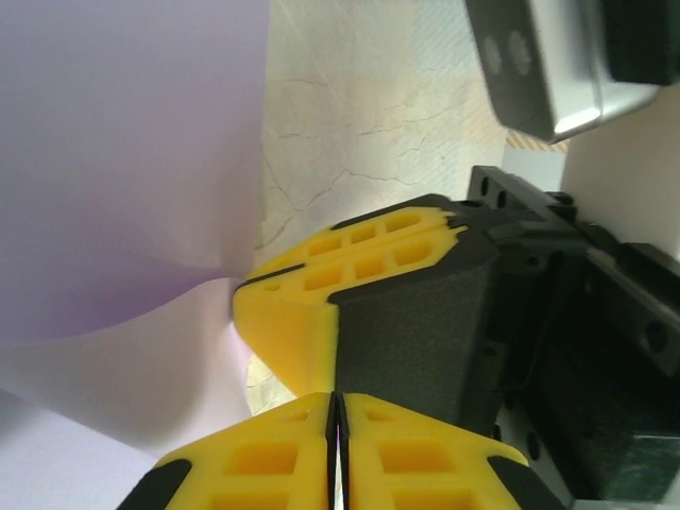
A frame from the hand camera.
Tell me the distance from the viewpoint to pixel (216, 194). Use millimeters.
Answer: 114 mm or so.
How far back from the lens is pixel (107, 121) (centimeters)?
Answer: It's 8.3 cm away.
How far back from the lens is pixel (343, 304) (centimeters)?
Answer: Looks like 9.3 cm.
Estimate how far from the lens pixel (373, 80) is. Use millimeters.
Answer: Approximately 177 mm.
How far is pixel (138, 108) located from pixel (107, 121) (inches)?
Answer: I get 0.3 in.
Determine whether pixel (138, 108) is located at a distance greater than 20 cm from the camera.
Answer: No.
